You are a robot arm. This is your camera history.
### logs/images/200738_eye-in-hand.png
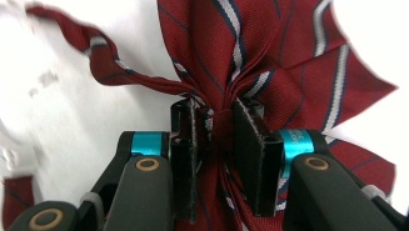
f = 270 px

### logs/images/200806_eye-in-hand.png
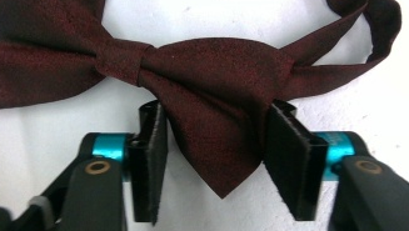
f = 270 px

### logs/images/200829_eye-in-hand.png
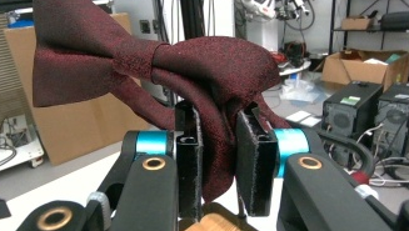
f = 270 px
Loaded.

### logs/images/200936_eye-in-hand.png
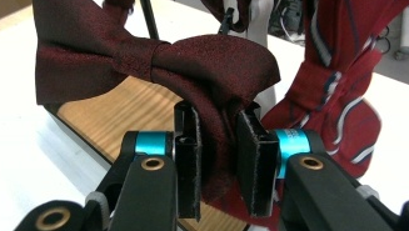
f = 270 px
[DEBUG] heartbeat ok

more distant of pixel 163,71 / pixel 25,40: Pixel 25,40
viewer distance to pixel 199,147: 80 millimetres
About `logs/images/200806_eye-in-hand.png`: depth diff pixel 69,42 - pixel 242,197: -23 millimetres
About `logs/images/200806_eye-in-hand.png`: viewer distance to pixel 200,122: 94 millimetres
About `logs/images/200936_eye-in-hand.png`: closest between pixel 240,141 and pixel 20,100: Pixel 240,141
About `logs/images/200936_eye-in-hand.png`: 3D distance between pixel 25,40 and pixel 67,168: 236 millimetres
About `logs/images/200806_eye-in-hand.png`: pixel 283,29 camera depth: 119 millimetres
